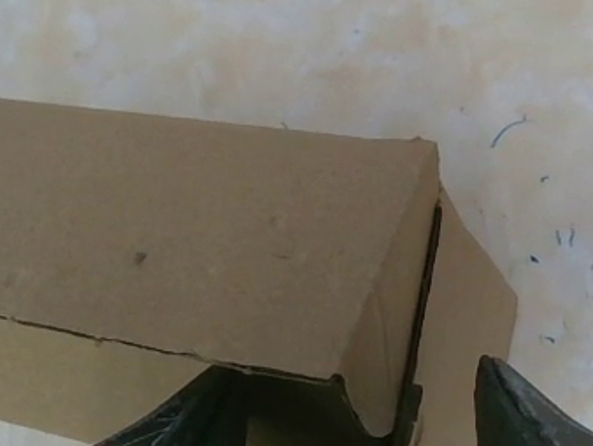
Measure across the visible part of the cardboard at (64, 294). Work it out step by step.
Physical size ~ 6.9 cm
Edges: (50, 430), (84, 109)
Apparent size = sqrt((84 - 50)**2 + (430 - 109)**2) = 323 px
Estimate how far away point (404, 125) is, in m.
0.347
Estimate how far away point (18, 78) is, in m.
0.405
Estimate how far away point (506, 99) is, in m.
0.338
